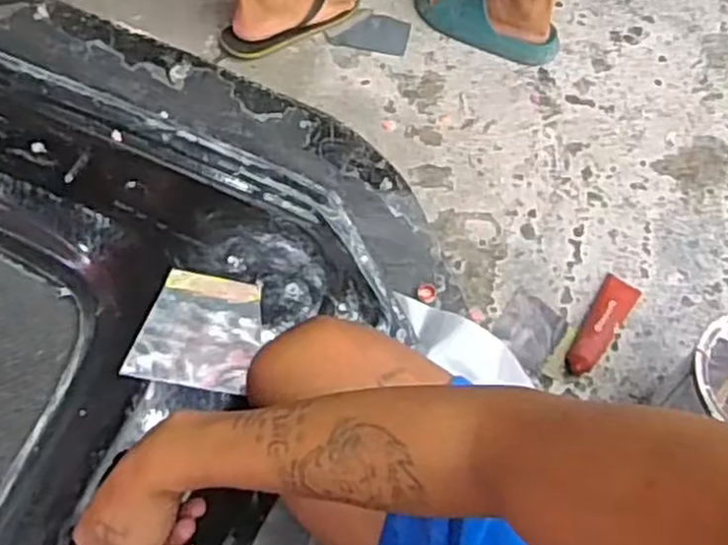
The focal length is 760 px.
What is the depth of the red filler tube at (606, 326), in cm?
100.3
